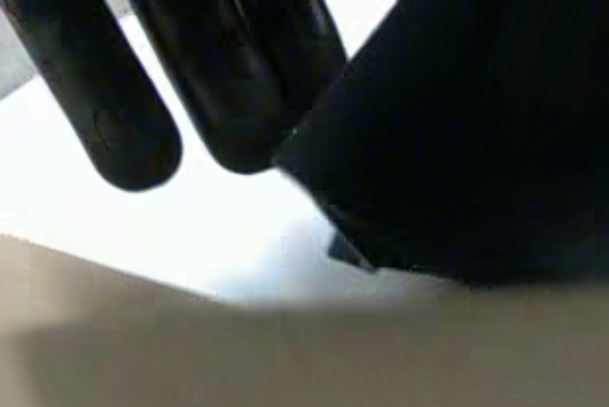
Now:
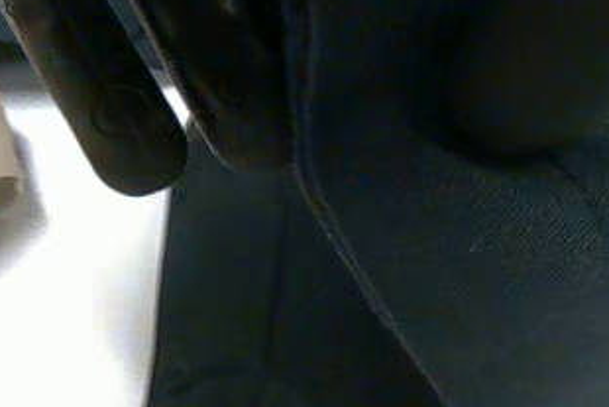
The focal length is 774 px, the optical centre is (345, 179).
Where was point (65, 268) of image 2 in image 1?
out of view
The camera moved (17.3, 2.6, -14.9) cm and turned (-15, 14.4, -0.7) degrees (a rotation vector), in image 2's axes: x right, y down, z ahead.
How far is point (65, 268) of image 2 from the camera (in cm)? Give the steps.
Same point in image 1: out of view, so can't triangulate
Depth ≈ 23.5 cm
